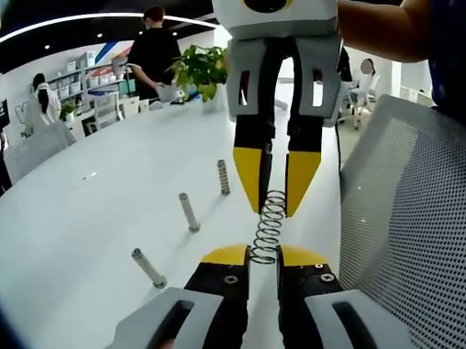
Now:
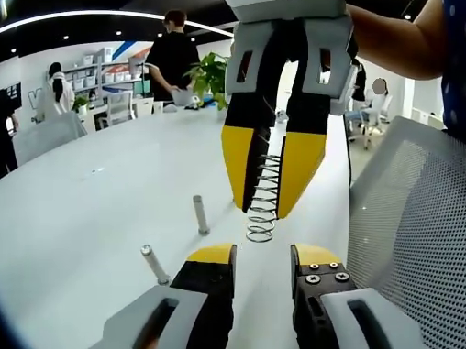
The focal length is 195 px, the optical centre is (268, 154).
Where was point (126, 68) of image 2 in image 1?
[109, 69]
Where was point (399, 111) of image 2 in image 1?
[387, 89]
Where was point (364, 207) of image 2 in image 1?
[357, 188]
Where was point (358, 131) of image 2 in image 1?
[347, 112]
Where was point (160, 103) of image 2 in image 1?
[146, 102]
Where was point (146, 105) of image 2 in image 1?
[132, 105]
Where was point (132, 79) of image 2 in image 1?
[117, 80]
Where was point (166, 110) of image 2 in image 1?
[152, 107]
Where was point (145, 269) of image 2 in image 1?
[139, 272]
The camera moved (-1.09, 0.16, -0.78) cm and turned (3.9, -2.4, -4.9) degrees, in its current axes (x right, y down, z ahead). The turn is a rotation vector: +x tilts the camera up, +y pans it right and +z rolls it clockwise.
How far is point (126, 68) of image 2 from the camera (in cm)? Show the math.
Match in image 1: (109, 69)
Lens distortion: too large to triangulate
Depth ~ 312.5 cm
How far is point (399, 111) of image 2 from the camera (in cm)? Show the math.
Match in image 1: (387, 89)
Lens distortion: too large to triangulate
Depth ~ 391.0 cm
